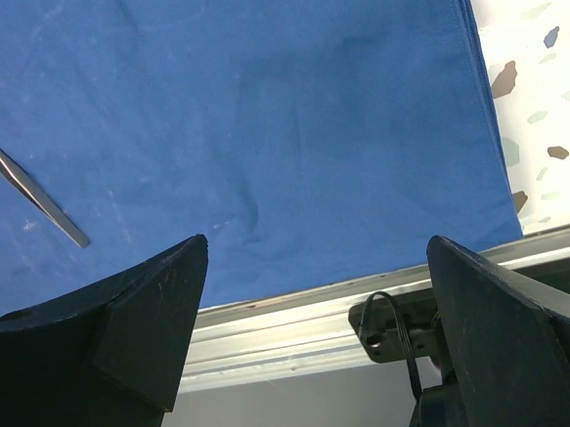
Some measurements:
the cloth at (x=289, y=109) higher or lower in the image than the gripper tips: higher
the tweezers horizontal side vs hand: left
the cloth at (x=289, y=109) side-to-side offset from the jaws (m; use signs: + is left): 0.019
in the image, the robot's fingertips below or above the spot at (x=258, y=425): above
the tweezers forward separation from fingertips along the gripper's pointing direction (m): 0.122
